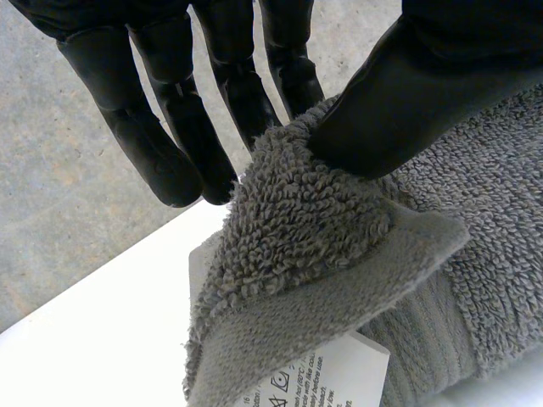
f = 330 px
<question>Where along the depth axis is point (x=28, y=165), counting from the camera in millimeters? Return JSON.</question>
<answer>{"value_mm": 481}</answer>
<question>Could you estimate how much farther point (x=378, y=29) is from the camera than point (x=180, y=249) in millimeters? Return JSON.</question>
<answer>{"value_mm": 220}</answer>
<question>Range to point (x=61, y=115) in millimeters? Return JSON.</question>
<answer>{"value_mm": 486}</answer>
<question>Tell me the distance from the camera to point (x=159, y=241). Report lengths in millimeters. Return JSON.</question>
<answer>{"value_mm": 515}</answer>
